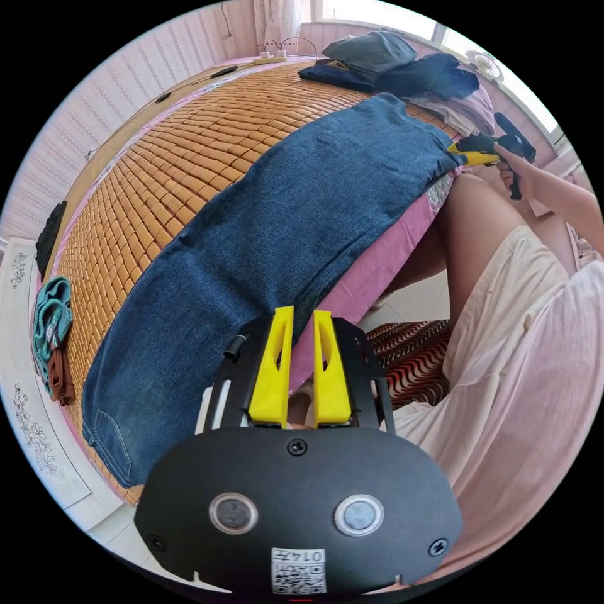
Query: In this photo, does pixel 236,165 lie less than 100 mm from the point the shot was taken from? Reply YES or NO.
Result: NO.
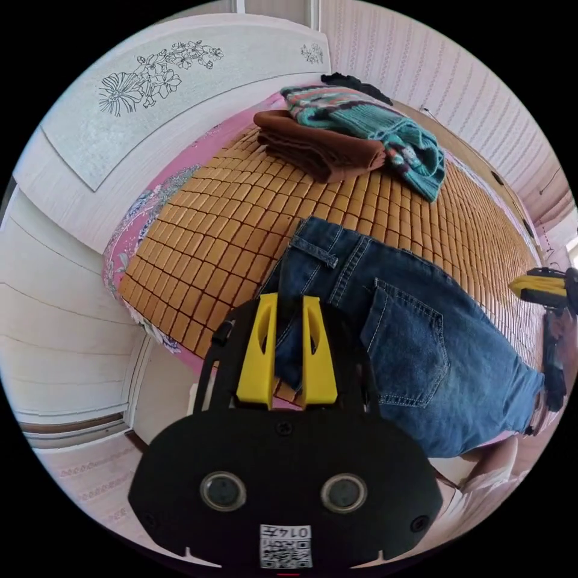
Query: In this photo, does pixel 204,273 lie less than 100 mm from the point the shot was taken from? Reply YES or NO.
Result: NO.
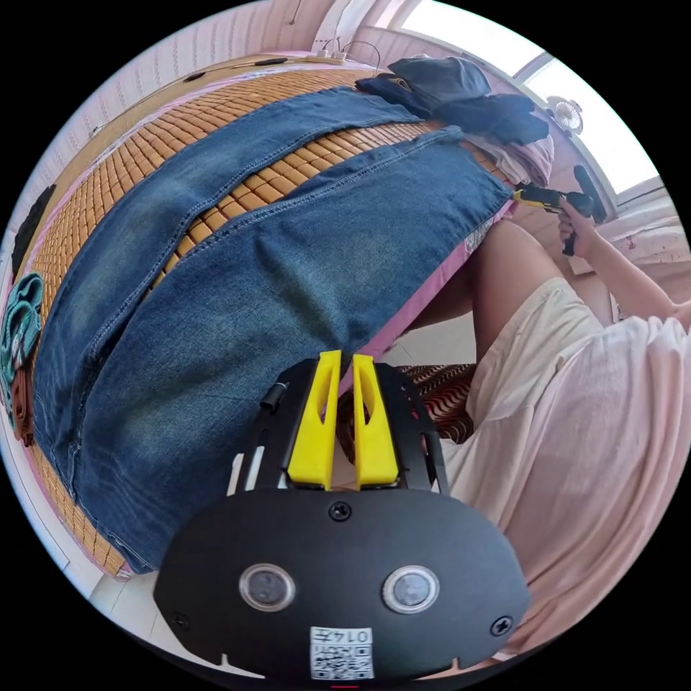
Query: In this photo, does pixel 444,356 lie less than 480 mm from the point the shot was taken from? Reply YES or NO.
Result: NO.
